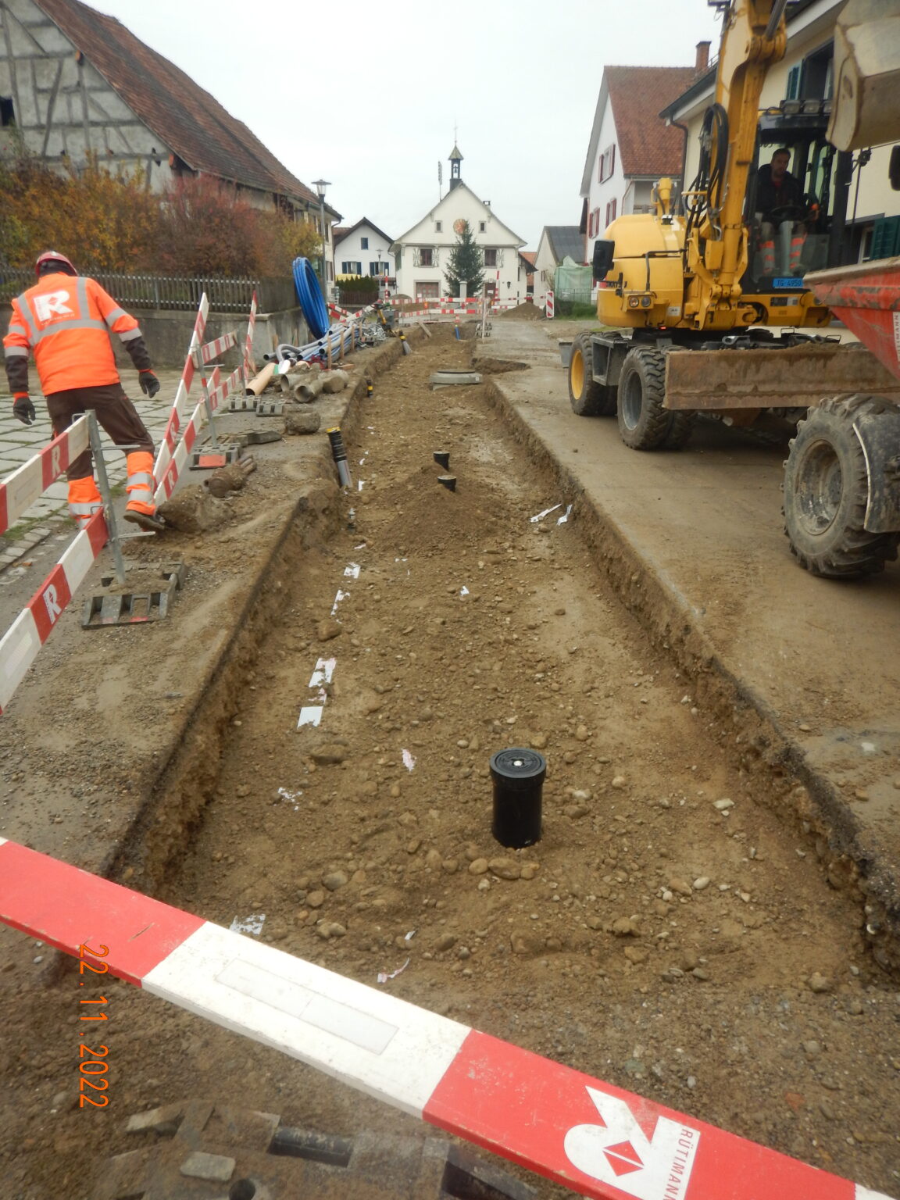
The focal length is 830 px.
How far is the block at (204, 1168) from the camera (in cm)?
150.7
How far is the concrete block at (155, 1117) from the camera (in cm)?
164.7
